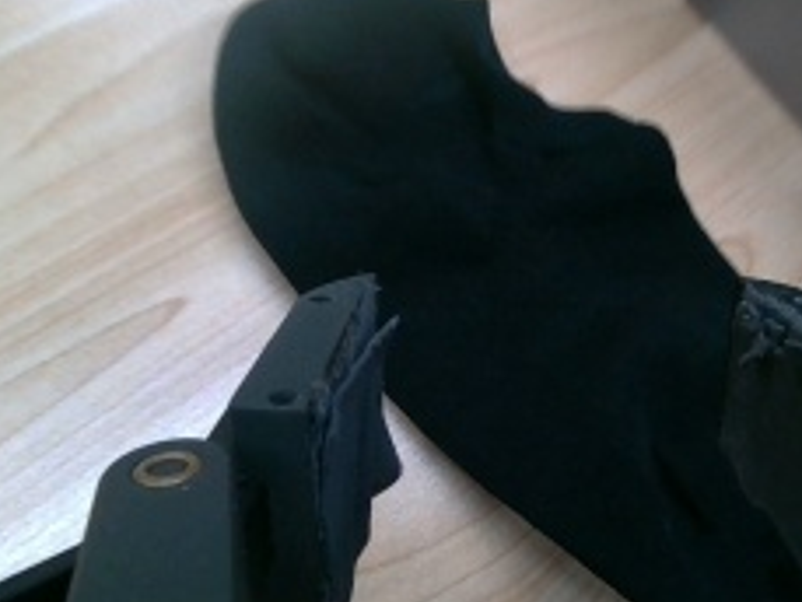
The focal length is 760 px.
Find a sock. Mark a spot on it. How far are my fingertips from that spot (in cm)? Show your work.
Where the fingertips would meet: pixel (513, 292), depth ≈ 10.8 cm
Sock: pixel (415, 176), depth ≈ 16.7 cm
Forward = object depth − fingertip depth = 16.7 − 10.8 = 5.9 cm
Right of the fingertips ≈ -1.9 cm
Down from the fingertips ≈ -2.8 cm
Straight-line distance = √(forward² + right² + down²) = √(5.9² + (-1.9)² + (-2.8)²) = 6.8 cm
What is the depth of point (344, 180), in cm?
16.4
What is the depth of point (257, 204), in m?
0.16
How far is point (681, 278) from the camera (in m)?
0.17
